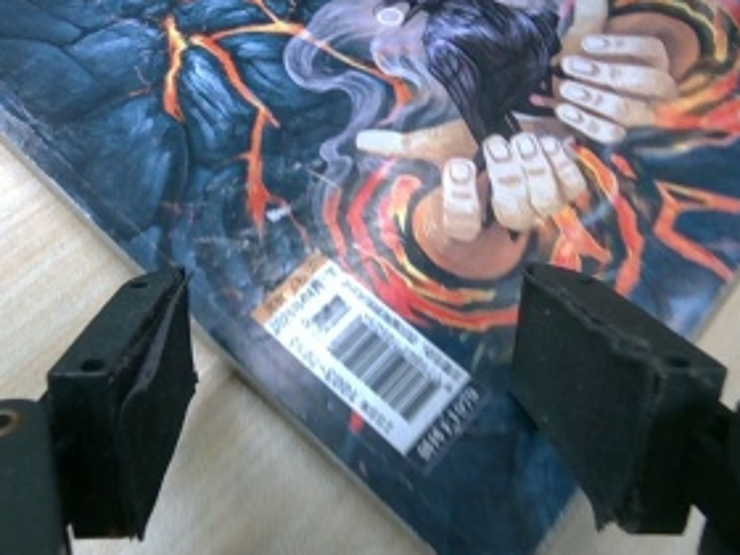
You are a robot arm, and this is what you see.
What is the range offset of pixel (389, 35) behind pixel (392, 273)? 1.3 inches.
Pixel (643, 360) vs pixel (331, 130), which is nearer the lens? Pixel (643, 360).
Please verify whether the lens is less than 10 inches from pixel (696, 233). Yes.
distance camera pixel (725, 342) 5.0 inches.
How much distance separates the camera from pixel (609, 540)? 4.2 inches.
